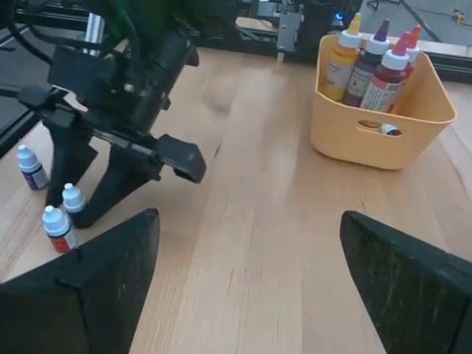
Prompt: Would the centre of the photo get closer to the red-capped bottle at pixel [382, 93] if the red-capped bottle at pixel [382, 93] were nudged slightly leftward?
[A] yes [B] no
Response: A

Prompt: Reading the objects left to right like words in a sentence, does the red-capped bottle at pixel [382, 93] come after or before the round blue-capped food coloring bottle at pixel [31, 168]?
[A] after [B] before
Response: A

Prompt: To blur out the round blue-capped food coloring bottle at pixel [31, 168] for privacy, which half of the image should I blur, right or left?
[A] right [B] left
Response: B

